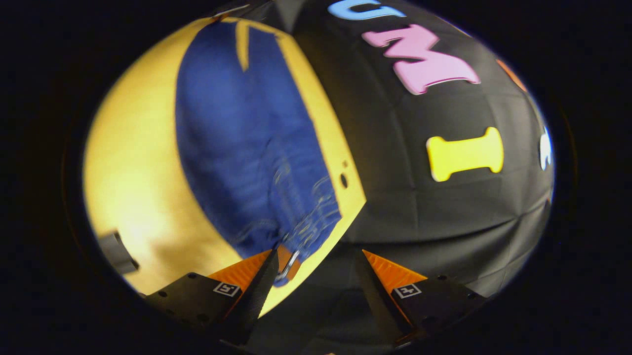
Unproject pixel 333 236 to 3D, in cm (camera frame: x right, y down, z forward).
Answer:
(4.7, 17.7, 42.1)

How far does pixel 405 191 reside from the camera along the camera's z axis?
544mm

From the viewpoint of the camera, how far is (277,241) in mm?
242

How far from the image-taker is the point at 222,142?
20.4cm

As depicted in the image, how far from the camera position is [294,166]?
32.6 centimetres

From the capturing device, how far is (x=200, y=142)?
0.175 metres

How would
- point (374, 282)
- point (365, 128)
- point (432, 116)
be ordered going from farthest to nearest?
1. point (365, 128)
2. point (432, 116)
3. point (374, 282)

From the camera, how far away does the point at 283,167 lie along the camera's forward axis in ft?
0.982

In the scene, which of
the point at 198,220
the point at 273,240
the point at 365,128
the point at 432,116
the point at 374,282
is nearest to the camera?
the point at 374,282

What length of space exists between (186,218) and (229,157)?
0.122 metres

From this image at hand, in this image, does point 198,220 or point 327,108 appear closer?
point 198,220

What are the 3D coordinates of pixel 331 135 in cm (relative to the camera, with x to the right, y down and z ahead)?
(5.1, -17.8, 52.4)

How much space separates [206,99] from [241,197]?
0.632ft

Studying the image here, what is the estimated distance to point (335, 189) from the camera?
47.7 cm

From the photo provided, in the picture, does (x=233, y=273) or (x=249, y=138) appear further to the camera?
(x=249, y=138)

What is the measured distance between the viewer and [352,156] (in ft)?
2.034

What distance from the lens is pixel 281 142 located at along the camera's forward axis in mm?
310

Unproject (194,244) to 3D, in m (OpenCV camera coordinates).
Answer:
(-0.160, 0.094, 0.145)

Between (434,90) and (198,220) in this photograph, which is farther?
(434,90)

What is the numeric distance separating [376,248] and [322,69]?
960 millimetres

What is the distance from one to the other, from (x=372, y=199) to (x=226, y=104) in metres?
0.639

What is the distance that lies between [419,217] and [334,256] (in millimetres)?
470

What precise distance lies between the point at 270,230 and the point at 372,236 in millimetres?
657
